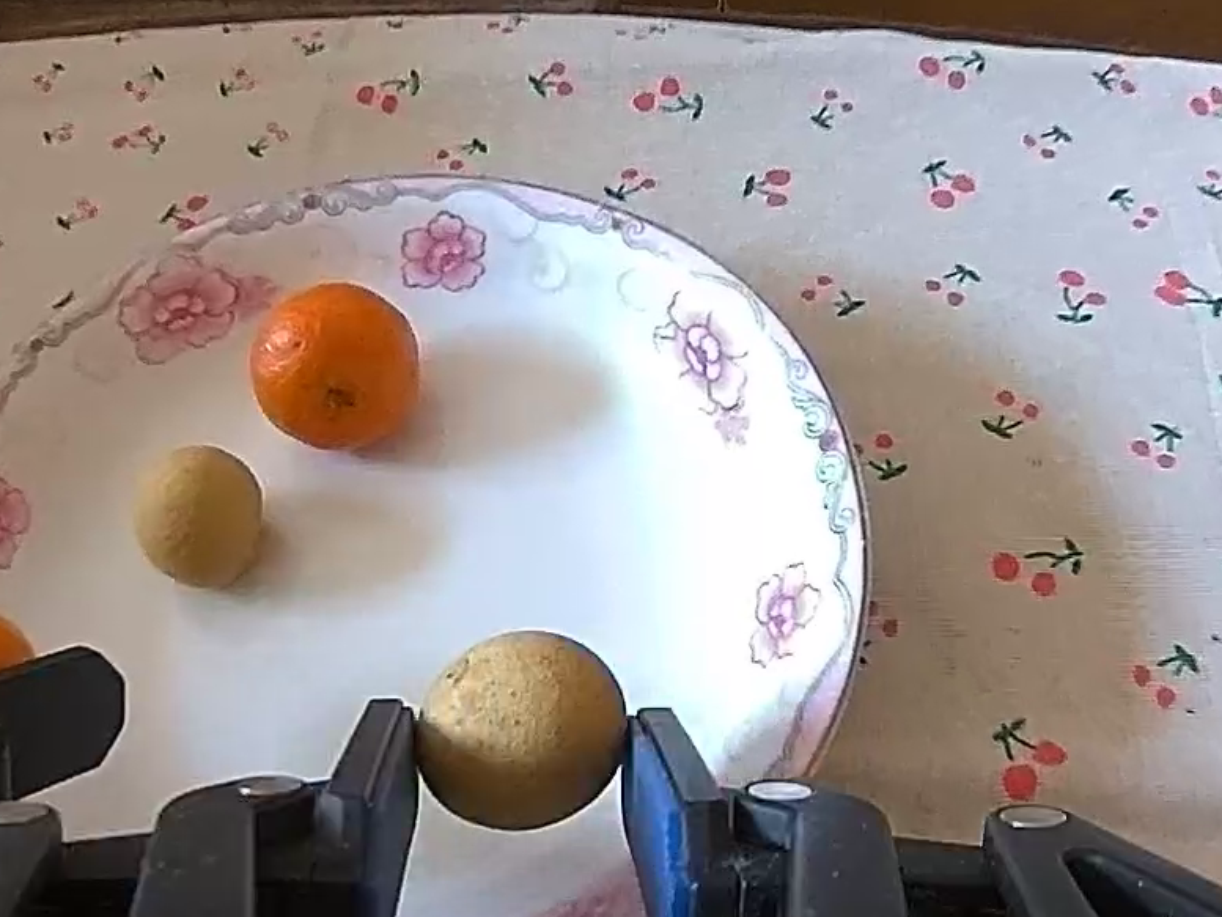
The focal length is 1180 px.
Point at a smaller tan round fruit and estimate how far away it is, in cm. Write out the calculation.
Pixel: (200, 513)
Endpoints: (199, 445), (199, 589)
Apparent span = 589 - 445 = 144 px
Real span ≈ 2.8 cm
Distance from the camera = focal length · real span / apparent span = 1180 · 2.8 / 144 = 22.9 cm
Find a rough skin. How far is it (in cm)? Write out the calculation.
Pixel: (522, 730)
Endpoints: (522, 631), (522, 831)
Apparent span = 831 - 631 = 200 px
Real span ≈ 2.4 cm
Distance from the camera = focal length · real span / apparent span = 1180 · 2.4 / 200 = 14.2 cm
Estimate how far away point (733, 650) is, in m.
0.201
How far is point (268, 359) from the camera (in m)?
0.235
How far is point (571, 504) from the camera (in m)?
0.232
